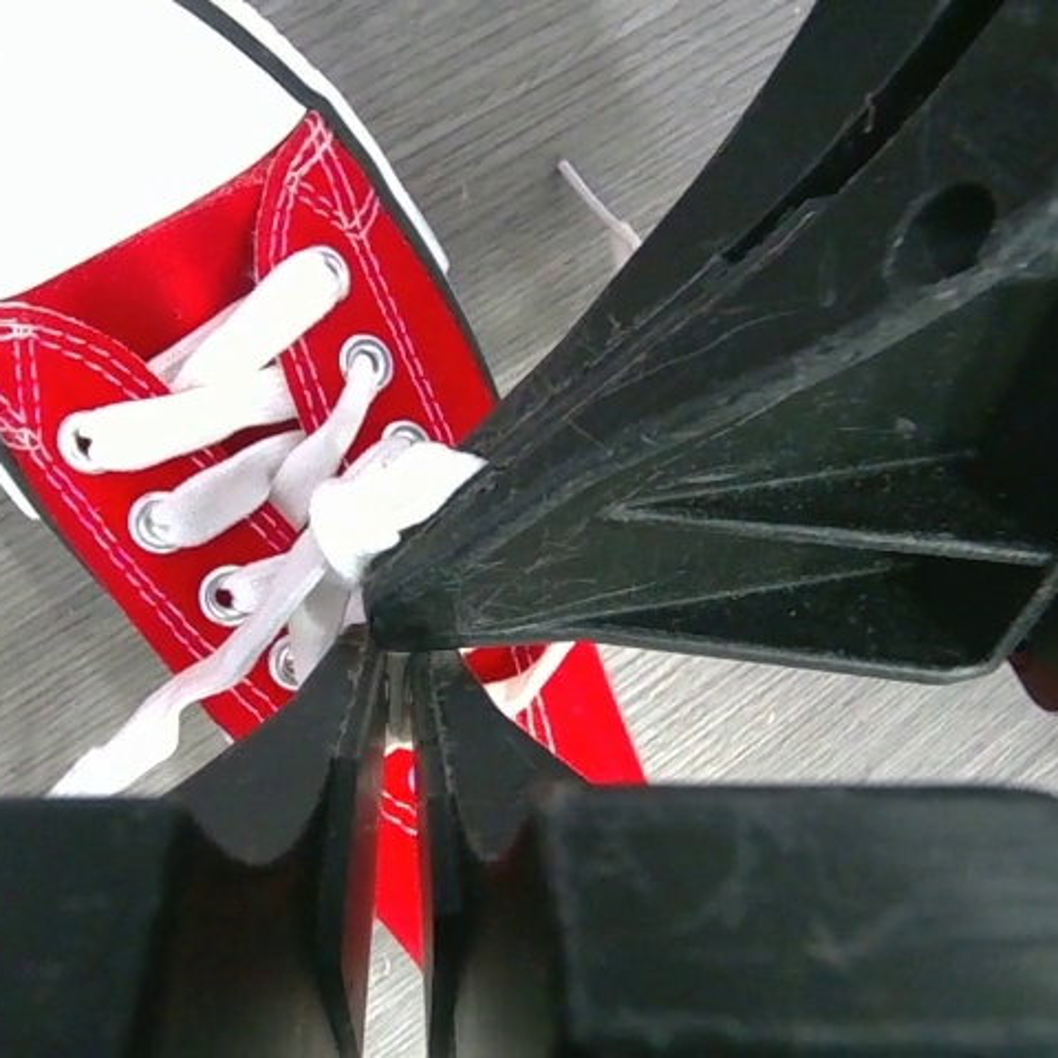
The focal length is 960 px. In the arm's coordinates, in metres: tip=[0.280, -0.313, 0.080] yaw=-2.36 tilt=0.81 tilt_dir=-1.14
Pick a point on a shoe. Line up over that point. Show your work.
Shoe: at (153, 243)
Where the gripper would land: (389, 649)
Offset right in the image ≈ -0.032 m
Offset up in the image ≈ 0.063 m
Image right, in the arm's axes = (cos(yaw), sin(yaw)) = (cos(-2.36), sin(-2.36)) = (-0.710, -0.704)
Image up, in the arm's axes = (-sin(yaw), cos(yaw)) = (0.704, -0.710)
Move = offset right × image right + offset up × image up = -0.032 × (-0.710, -0.704) + 0.063 × (0.704, -0.710) = (0.067, -0.022) m
Target = tip + move = (0.280, -0.313) + (0.067, -0.022) = (0.347, -0.335) m
Length of the move = √(0.067² + (-0.022)²) = 0.071 m
Lined up to begin with (within 0.02 m)? 0.071 ≥ 0.02, so no
